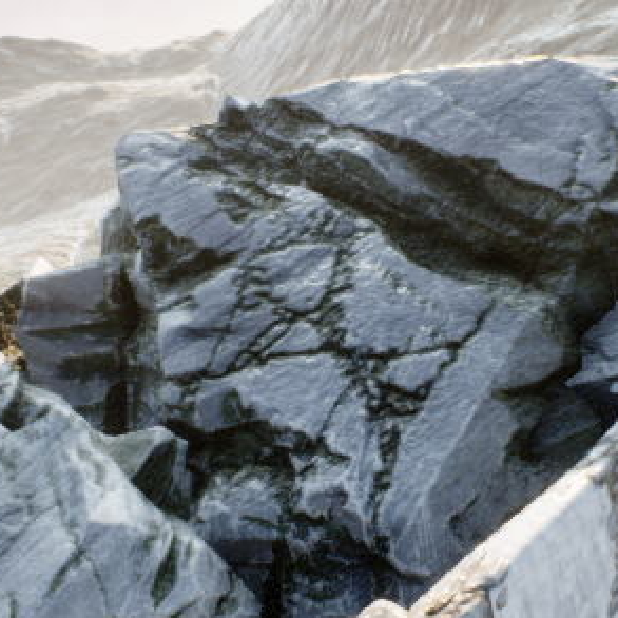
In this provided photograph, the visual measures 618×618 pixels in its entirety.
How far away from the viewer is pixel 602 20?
36.9 meters

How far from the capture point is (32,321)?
15936 mm

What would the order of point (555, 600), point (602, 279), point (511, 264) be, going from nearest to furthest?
point (555, 600) → point (602, 279) → point (511, 264)

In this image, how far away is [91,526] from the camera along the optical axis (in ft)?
27.8

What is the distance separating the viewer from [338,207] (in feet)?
40.2

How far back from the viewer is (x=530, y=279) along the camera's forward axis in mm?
10926

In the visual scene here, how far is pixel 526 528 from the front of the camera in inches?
239

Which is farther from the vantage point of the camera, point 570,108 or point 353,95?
point 353,95

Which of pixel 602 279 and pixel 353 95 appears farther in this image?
pixel 353 95

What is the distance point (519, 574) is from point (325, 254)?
686 cm

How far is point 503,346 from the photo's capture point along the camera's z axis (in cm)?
920

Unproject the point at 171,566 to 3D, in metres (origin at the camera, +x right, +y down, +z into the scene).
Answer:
(-1.58, 3.02, 8.54)

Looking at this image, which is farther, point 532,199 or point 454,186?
point 454,186

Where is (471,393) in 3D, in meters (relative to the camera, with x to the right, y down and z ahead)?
(2.17, 1.09, 8.86)

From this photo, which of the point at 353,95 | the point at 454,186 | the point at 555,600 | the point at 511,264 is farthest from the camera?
the point at 353,95

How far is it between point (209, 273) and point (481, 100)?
6199 millimetres

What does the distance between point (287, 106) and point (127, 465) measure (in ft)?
26.9

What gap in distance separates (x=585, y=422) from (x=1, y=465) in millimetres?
8443

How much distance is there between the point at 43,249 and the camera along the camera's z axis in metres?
76.3

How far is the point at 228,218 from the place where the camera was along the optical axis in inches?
513

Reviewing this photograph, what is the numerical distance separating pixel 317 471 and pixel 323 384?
1243mm

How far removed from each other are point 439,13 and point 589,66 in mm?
67414

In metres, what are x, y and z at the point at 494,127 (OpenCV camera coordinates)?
(3.50, -3.42, 12.13)
